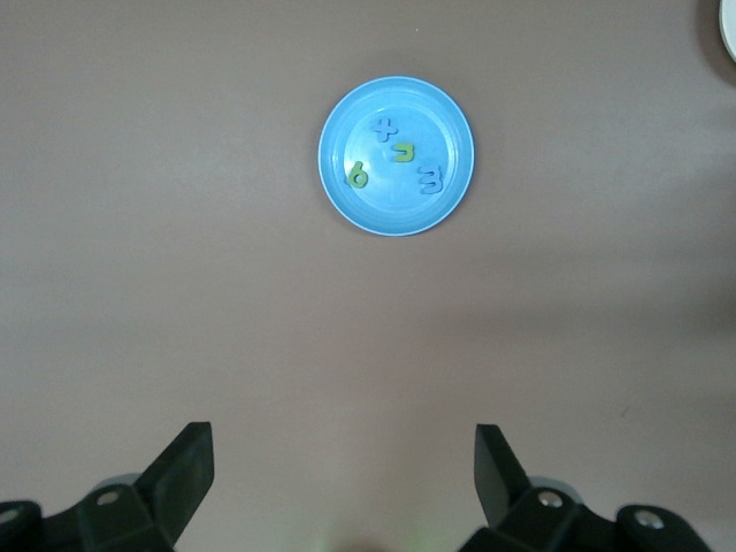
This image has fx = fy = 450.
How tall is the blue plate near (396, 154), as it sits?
about 19 millimetres
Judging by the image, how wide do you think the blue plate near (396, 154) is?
about 199 millimetres
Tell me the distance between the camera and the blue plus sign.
about 584 millimetres
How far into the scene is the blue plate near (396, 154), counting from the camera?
about 589 millimetres
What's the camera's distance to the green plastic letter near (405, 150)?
about 587 millimetres
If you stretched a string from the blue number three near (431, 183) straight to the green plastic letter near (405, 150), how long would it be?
about 56 millimetres
